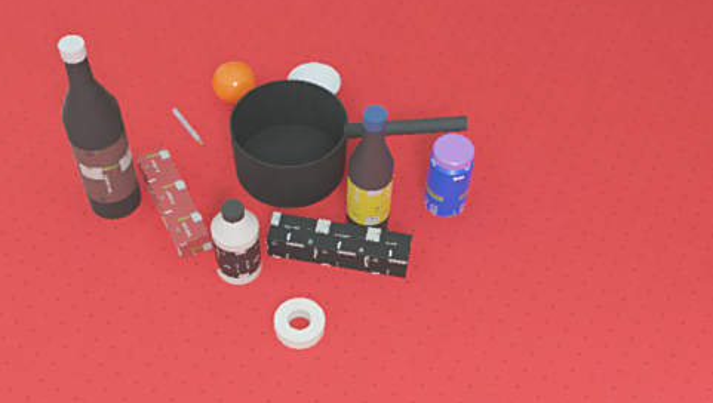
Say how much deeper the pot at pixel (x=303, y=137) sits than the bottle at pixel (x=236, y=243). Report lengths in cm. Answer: About 24 cm further away.
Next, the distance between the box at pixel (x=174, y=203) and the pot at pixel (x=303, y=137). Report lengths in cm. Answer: Around 24 cm.
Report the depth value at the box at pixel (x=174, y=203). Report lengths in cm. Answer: Roughly 129 cm.
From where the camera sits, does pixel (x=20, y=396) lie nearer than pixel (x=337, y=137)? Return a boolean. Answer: True
